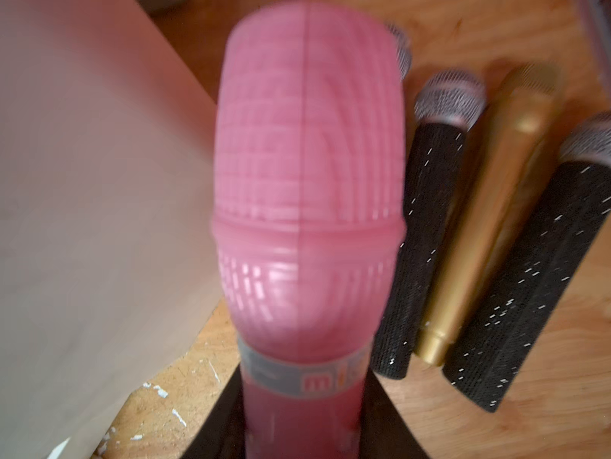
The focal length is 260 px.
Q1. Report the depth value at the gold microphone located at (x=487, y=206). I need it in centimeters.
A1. about 20.0 cm

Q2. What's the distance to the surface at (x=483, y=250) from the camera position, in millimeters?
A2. about 200 mm

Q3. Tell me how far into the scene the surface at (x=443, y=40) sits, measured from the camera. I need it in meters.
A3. about 0.253 m

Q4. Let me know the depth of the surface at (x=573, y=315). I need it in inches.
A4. about 8.8 in

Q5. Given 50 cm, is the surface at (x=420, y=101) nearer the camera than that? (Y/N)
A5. Y

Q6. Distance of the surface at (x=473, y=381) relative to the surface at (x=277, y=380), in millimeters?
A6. about 195 mm

